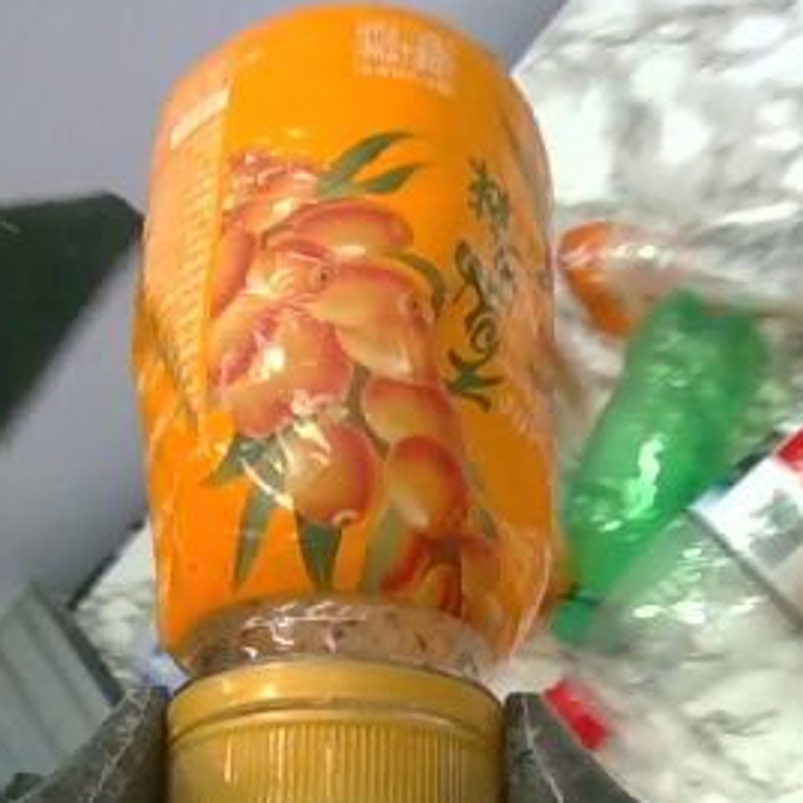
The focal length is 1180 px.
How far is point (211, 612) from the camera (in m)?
0.136
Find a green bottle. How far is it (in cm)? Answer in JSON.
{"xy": [666, 438], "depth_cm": 49.4}
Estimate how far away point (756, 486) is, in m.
0.446
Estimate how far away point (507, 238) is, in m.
0.157
